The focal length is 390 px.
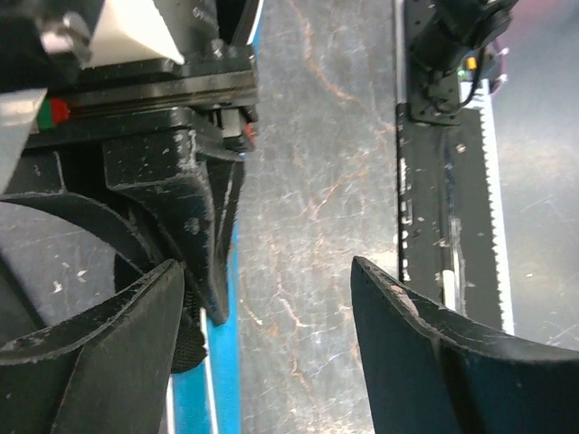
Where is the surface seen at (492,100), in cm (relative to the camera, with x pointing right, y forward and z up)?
(26.9, 53.0, 15.4)

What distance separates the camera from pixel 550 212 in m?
0.495

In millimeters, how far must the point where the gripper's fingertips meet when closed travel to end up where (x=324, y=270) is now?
280

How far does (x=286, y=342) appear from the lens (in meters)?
0.395

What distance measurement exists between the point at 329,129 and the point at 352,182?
0.231ft

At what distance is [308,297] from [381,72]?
0.305 metres

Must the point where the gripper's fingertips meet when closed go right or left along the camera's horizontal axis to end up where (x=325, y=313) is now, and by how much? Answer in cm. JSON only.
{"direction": "right", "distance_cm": 4.6}

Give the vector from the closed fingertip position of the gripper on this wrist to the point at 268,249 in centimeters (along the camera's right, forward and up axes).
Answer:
(-1.4, 26.9, -1.5)

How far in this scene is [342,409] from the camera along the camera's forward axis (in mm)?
387

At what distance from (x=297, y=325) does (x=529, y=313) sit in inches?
10.54

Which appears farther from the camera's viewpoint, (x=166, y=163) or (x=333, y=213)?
(x=333, y=213)

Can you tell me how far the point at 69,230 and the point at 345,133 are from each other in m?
0.324

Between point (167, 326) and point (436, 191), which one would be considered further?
point (436, 191)

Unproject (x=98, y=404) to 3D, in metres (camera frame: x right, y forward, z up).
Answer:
(-0.036, 0.072, -0.036)

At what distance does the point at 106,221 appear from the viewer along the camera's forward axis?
0.122 meters

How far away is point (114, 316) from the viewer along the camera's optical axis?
3.44 inches

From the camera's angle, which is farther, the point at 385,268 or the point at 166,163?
the point at 385,268

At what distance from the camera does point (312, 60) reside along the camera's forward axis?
0.498 metres

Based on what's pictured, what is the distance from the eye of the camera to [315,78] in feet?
1.610

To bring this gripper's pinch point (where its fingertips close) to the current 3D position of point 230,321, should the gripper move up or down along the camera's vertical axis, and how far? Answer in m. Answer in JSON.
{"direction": "down", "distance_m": 0.034}

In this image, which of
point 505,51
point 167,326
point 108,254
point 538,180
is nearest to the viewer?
point 167,326

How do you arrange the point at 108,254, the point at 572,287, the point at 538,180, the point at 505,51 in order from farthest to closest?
the point at 505,51 > the point at 538,180 > the point at 572,287 > the point at 108,254

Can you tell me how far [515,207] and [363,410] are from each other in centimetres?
30.3

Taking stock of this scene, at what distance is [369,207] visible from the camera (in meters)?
0.454

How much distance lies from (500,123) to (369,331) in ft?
1.638

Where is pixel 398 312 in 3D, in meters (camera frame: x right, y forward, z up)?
(0.026, 0.093, -0.023)

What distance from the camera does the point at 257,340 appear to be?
0.390 meters
